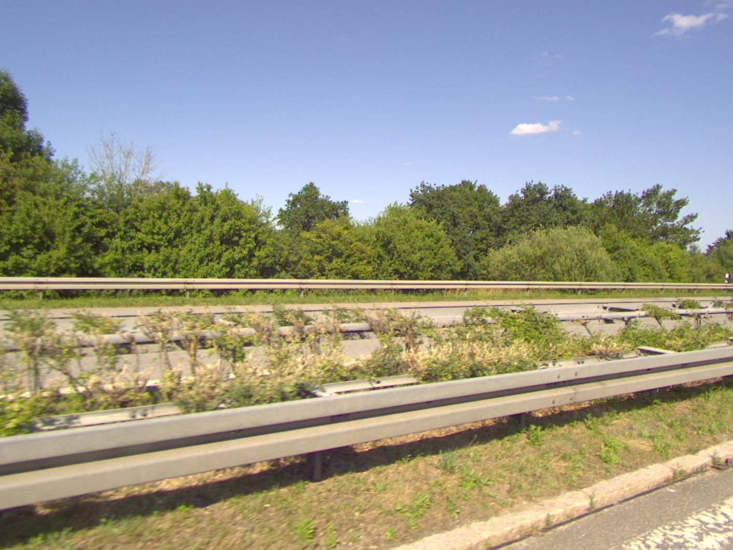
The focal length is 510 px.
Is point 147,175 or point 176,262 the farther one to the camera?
point 147,175

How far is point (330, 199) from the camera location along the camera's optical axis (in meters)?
53.2

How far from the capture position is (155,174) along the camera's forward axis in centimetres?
2762

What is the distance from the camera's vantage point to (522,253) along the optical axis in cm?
3260

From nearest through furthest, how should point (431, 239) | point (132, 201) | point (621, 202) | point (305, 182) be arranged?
point (132, 201), point (431, 239), point (305, 182), point (621, 202)

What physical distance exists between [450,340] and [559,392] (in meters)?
1.05

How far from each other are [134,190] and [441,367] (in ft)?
61.2

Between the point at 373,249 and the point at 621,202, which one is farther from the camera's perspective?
the point at 621,202

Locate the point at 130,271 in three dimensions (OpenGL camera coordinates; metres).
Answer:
(-7.93, 0.13, -16.51)

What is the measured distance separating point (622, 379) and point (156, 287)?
1641 cm

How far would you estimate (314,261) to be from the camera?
2226cm

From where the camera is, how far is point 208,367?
335 centimetres

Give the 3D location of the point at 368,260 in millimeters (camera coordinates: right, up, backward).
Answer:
(23, 687, -24373)

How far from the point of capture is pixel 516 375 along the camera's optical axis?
3757 mm

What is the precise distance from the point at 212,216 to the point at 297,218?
3442cm

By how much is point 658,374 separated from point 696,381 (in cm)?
180

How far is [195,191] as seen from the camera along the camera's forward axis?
63.0ft

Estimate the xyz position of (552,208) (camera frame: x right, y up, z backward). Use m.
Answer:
(18.73, 6.48, -53.74)

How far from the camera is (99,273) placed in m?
16.3

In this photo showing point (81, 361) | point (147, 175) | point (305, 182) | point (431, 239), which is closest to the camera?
point (81, 361)

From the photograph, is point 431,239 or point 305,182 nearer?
point 431,239

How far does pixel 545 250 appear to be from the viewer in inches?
1277

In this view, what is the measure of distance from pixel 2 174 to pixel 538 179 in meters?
48.4
